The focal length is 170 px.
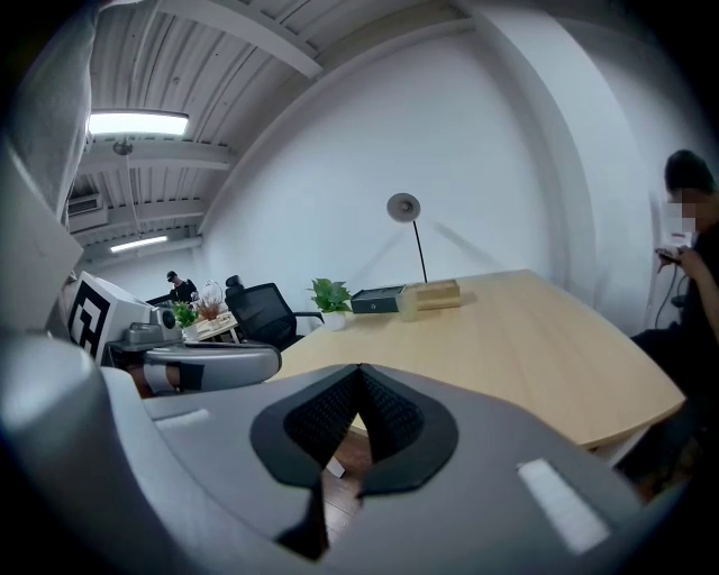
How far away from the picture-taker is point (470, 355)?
32.7 centimetres

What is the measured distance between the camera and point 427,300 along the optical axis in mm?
615

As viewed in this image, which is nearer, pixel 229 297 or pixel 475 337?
pixel 475 337

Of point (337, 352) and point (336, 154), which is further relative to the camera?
point (336, 154)

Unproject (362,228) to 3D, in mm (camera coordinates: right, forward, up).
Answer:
(17, 1202, 405)

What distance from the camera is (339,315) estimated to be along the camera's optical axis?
63.3cm

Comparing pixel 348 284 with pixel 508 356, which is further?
pixel 348 284

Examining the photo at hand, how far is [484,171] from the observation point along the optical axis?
2.408ft

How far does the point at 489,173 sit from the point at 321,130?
1319 millimetres

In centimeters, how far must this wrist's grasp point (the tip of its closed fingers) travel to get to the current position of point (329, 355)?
41.6

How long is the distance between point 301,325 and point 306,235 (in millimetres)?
1009

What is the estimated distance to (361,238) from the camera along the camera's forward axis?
1.23 m

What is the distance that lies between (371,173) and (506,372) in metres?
1.26

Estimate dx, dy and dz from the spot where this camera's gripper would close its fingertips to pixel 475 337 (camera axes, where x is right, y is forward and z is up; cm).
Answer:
(30.6, 27.3, -8.5)

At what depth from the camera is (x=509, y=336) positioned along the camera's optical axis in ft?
1.08

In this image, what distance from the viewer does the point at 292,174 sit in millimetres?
1391

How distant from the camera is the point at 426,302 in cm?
61.9

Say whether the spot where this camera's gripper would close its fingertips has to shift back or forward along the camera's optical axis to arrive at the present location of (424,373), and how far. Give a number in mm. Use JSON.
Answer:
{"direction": "forward", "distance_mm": 218}

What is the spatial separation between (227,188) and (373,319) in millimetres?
3000

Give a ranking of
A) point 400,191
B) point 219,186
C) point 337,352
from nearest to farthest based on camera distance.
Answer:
1. point 337,352
2. point 400,191
3. point 219,186

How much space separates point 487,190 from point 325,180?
115.9 centimetres

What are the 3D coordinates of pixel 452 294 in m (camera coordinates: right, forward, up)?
(0.334, 0.571, -0.039)

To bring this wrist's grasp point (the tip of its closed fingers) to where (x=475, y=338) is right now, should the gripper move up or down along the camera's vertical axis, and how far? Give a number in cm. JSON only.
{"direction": "down", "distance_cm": 8.7}

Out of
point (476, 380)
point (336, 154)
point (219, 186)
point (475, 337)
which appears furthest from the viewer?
point (219, 186)

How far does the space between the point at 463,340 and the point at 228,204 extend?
322.8 cm

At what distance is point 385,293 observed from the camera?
29.11 inches

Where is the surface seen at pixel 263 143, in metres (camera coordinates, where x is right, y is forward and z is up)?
(-1.129, 1.489, 1.651)
